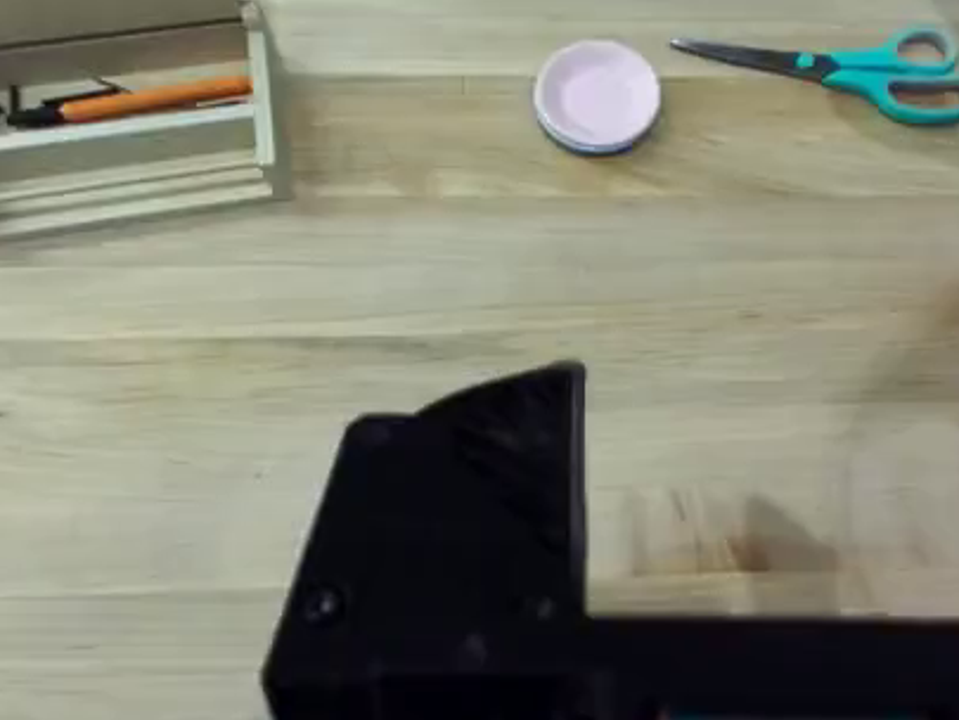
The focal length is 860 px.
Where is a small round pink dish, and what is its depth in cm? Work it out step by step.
Position in the image: (600, 95)
Edge pixels: (531, 98), (659, 98)
Apparent size = 659 - 531 = 128 px
Physical size ≈ 8.3 cm
Distance = focal length · physical size / apparent size = 860 · 8.3 / 128 = 55.8 cm
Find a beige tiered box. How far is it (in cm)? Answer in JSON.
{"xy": [86, 76], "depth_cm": 54.3}
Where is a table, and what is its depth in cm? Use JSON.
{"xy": [548, 280], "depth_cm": 52.0}
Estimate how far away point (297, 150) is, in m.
0.546
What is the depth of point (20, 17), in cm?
50.1
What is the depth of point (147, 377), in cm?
48.4
